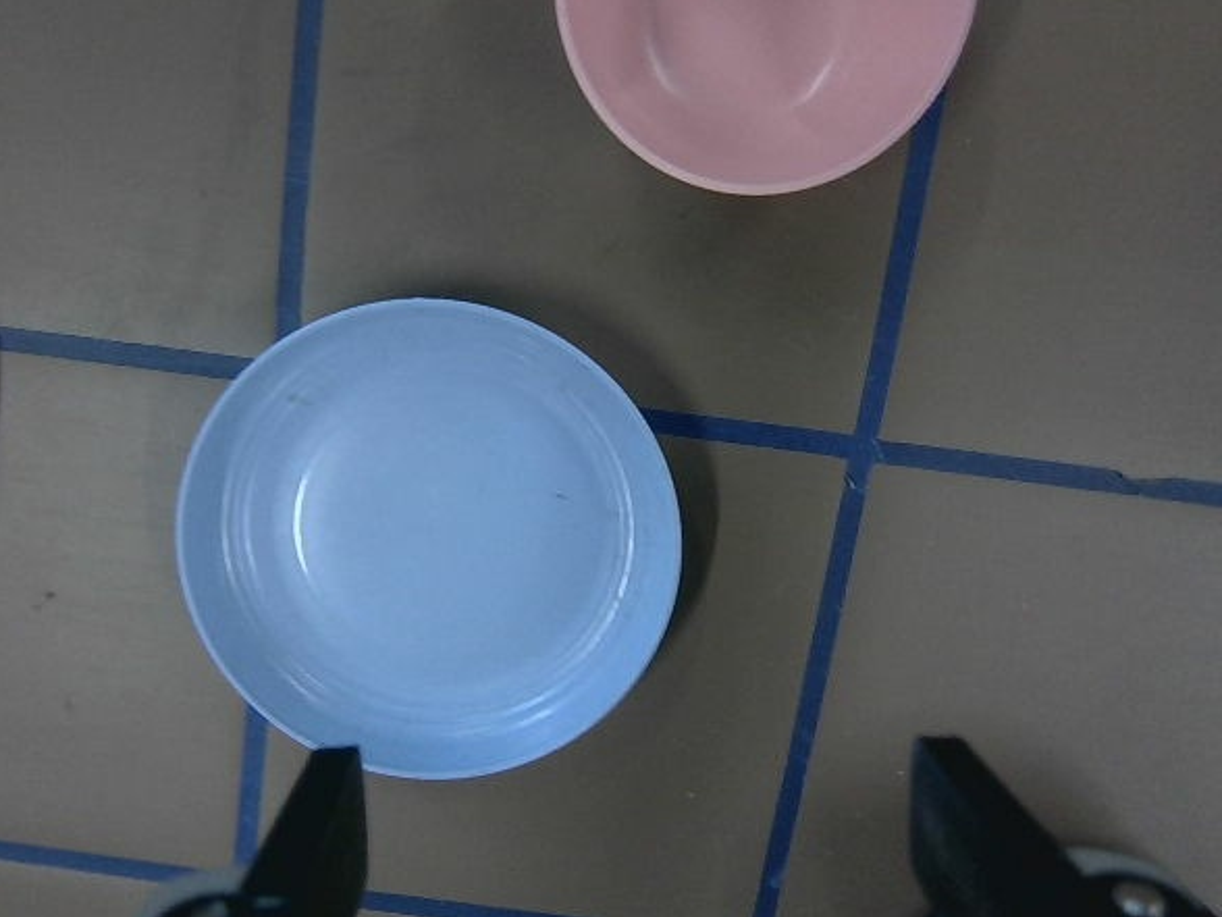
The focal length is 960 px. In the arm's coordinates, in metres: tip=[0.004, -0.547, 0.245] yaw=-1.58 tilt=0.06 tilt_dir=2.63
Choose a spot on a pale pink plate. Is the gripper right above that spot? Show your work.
Pale pink plate: pixel (757, 57)
Where the gripper would land: (609, 480)
Gap right in the image: about 0.057 m
Gap up in the image: about 0.163 m
Image right, in the arm's axes = (cos(yaw), sin(yaw)) = (cos(-1.58), sin(-1.58)) = (-0.009, -1.000)
Image up, in the arm's axes = (-sin(yaw), cos(yaw)) = (1.000, -0.009)
Move = gap right * image right + gap up * image up = 0.057 * (-0.009, -1.000) + 0.163 * (1.000, -0.009) = (0.162, -0.058) m
Target = tip + move = (0.004, -0.547) + (0.162, -0.058) = (0.166, -0.605) m
Distance to move = sqrt(0.162^2 + (-0.058)^2) = 0.172 m
Lined up (within 0.02 m)? 0.172 >= 0.02, so no
